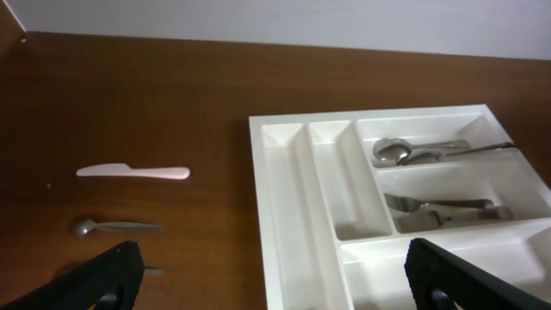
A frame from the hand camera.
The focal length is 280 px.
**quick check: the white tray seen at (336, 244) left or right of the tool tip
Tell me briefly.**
Right!

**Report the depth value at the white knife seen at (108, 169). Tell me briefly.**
Depth: 43.9 centimeters.

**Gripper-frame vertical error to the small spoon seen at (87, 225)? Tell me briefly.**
Move the gripper 18.5 centimeters down.

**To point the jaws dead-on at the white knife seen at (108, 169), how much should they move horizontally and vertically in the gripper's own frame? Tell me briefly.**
Go 26.7 centimeters left and 14.1 centimeters down.

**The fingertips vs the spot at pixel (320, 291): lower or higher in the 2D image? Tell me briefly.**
The fingertips are higher in the 2D image.

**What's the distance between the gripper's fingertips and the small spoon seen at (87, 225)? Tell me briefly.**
39.8 centimeters from the fingertips.

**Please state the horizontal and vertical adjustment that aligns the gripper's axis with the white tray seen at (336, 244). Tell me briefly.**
Go 7.5 centimeters right and 18.1 centimeters down.

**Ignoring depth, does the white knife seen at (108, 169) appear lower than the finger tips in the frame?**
No.

